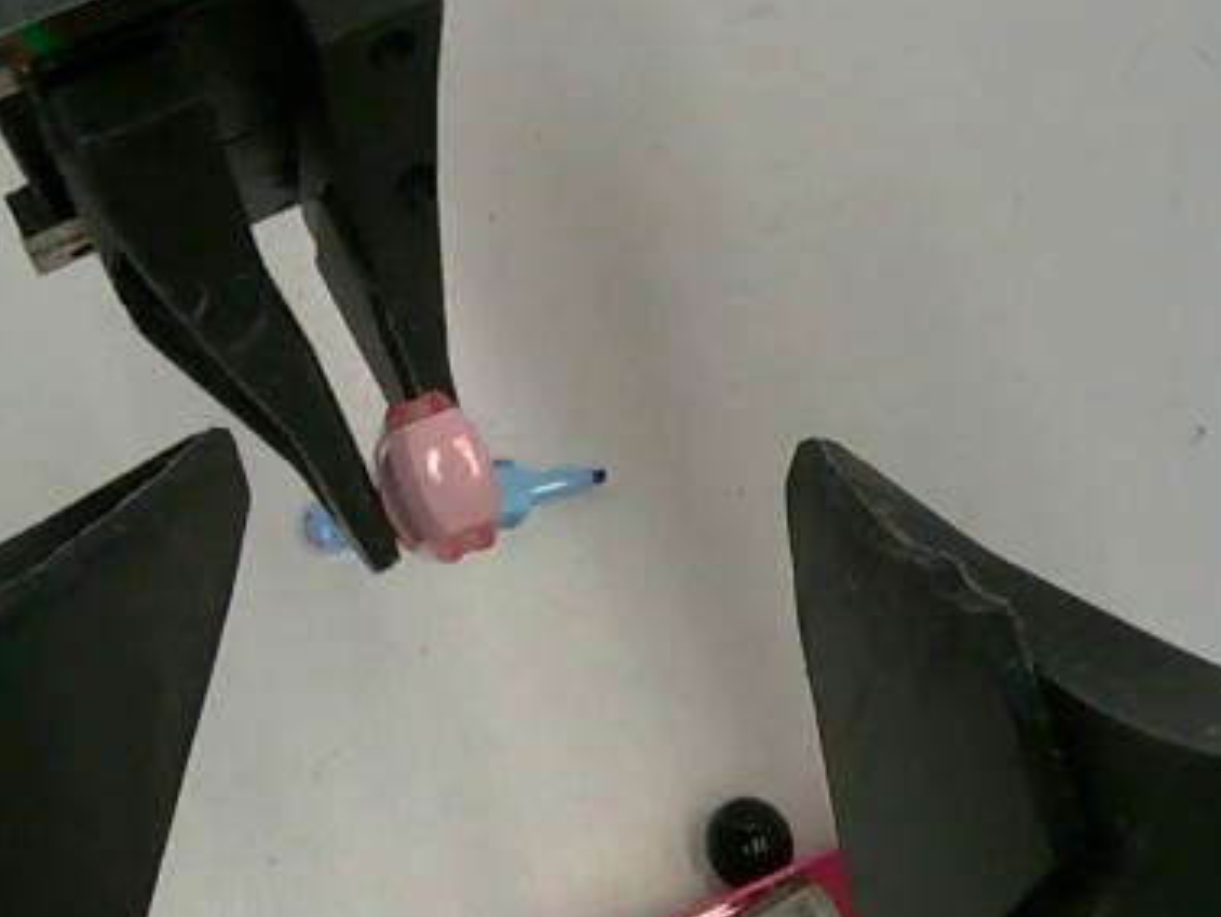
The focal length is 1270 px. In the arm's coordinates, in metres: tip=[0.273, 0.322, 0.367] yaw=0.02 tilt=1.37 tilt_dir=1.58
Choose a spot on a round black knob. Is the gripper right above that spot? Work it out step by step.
Round black knob: pixel (749, 840)
Going straight down, the gripper lands at: (514, 814)
Error right in the picture ≈ 0.078 m
Error up in the picture ≈ -0.012 m
Picture right, in the arm's axes = (cos(yaw), sin(yaw)) = (cos(0.02), sin(0.02)) = (1.000, 0.020)
Picture up, in the arm's axes = (-sin(yaw), cos(yaw)) = (-0.020, 1.000)
Move = error right × picture right + error up × picture up = 0.078 × (1.000, 0.020) + (-0.012) × (-0.020, 1.000) = (0.078, -0.010) m
New position = tip + move = (0.273, 0.322) + (0.078, -0.010) = (0.351, 0.312) m
Distance to move = √(0.078² + (-0.010)²) = 0.079 m
Lined up (within 0.02 m)? 0.079 ≥ 0.02, so no
